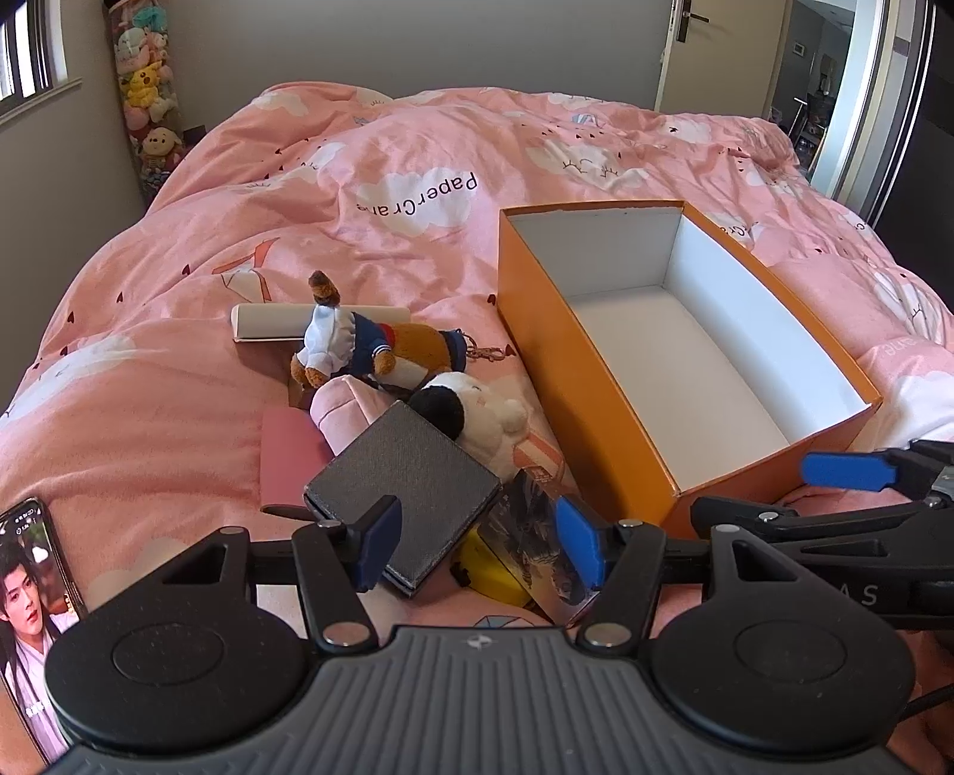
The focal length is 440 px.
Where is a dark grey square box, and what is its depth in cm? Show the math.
Pixel: (405, 477)
Endpoints: (348, 447), (457, 543)
Size in the image = √((457 − 348)² + (543 − 447)²) = 145 px
Actual size ≈ 6.9 cm
Depth = focal length × actual size / size in the image = 440 × 6.9 / 145 = 20.9 cm
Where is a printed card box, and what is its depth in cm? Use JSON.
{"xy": [530, 536], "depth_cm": 24.4}
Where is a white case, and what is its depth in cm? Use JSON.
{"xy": [268, 322], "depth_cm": 31.0}
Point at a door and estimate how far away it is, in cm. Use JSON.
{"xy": [715, 53], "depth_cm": 127.9}
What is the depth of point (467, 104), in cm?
87.9
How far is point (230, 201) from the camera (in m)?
0.447
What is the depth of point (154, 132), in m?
1.102
